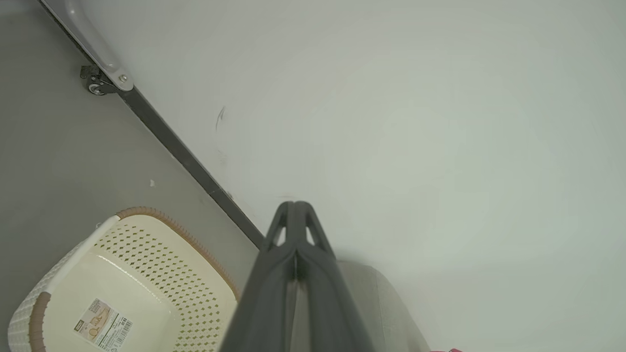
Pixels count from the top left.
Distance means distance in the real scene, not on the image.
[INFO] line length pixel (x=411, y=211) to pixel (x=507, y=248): 0.296 m
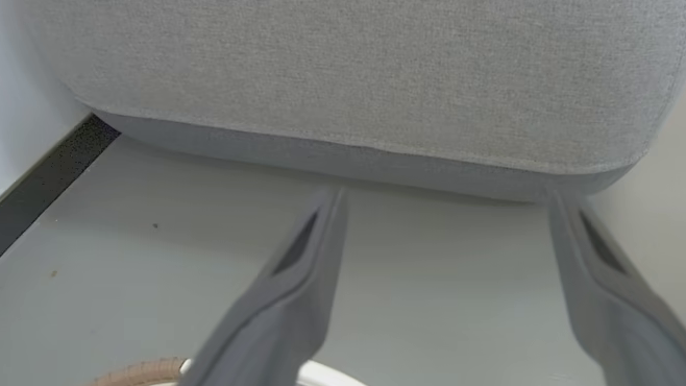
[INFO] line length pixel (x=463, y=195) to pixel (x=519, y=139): 0.153 m
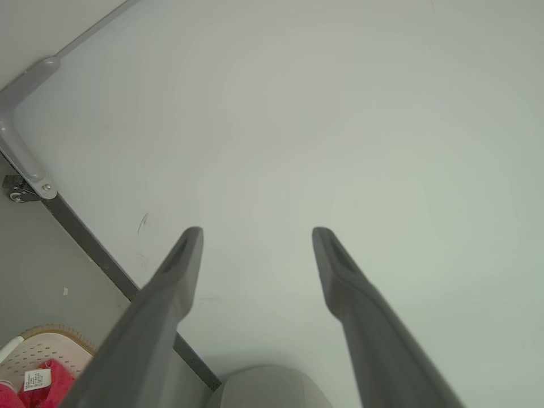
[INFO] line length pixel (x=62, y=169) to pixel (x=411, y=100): 0.704 m
